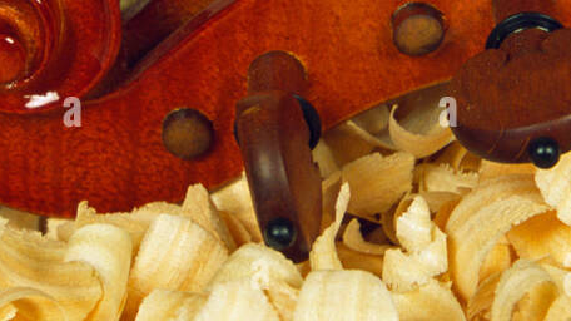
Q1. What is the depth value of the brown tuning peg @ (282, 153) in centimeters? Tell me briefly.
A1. Maybe 34.8 cm.

